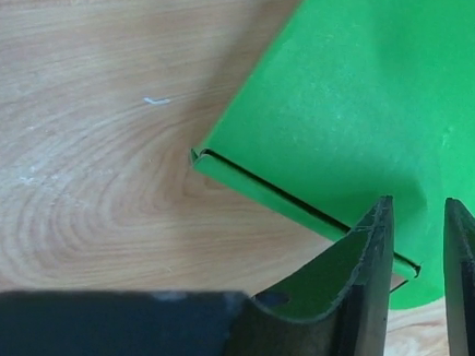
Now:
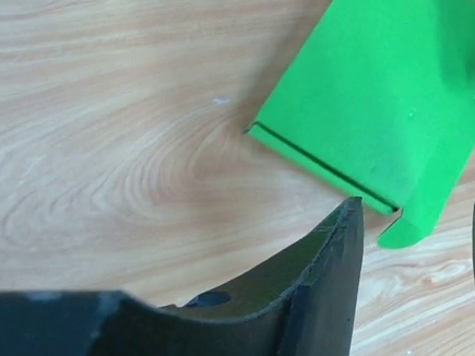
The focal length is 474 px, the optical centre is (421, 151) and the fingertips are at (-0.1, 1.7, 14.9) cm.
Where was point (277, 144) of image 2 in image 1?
[239, 181]
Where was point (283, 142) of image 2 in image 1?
[247, 177]
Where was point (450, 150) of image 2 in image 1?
out of view
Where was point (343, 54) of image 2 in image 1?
[355, 27]
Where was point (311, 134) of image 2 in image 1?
[291, 163]
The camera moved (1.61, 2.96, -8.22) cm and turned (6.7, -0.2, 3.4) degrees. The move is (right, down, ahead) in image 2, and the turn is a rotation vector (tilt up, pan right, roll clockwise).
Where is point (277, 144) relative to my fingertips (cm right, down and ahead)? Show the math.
In image 1: (239, 181)
Lens distortion: small
Corrected for the turn = (239, 181) rotated by (-6.7, 0.2, -3.4) degrees = (242, 248)
Shift in y = 248 - 144 = 104 px
Pixels from centre = 248 - 151 = 97 px
Depth = (focal length * move down - pixels from centre * move ahead) / shift = (474 * 2.96 - 97 * (-8.22)) / 104 = (1403.04 - (-797.34)) / 104 = 2200.38 / 104 = 21.2 cm
Right of the camera = (x - centre x) * depth / focal length = (277 - 421) * 21.2 / 474 = -6.4 cm
Down from the camera = (y - centre y) * depth / focal length = (144 - 151) * 21.2 / 474 = -0.3 cm
From the fingertips = (right, down, depth) - fingertips = (-6.4, -0.3, 21.2) - (-0.1, 1.7, 14.9) = (-6.3, -2.0, 6.3) cm
Between the fingers? no
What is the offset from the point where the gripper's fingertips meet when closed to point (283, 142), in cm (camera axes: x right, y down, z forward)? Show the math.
In image 1: (247, 177)
Lens distortion: small
Corrected for the turn = (247, 177) rotated by (-6.7, 0.2, -3.4) degrees = (250, 244)
Shift in y = 244 - 142 = 102 px
Pixels from centre = 244 - 151 = 93 px
Depth = (focal length * move down - pixels from centre * move ahead) / shift = (474 * 2.96 - 93 * (-8.22)) / 102 = (1403.04 - (-764.46)) / 102 = 2167.5 / 102 = 21.2 cm
Right of the camera = (x - centre x) * depth / focal length = (283 - 421) * 21.2 / 474 = -6.2 cm
Down from the camera = (y - centre y) * depth / focal length = (142 - 151) * 21.2 / 474 = -0.4 cm
From the fingertips = (right, down, depth) - fingertips = (-6.2, -0.4, 21.2) - (-0.1, 1.7, 14.9) = (-6.1, -2.1, 6.3) cm
Between the fingers? no
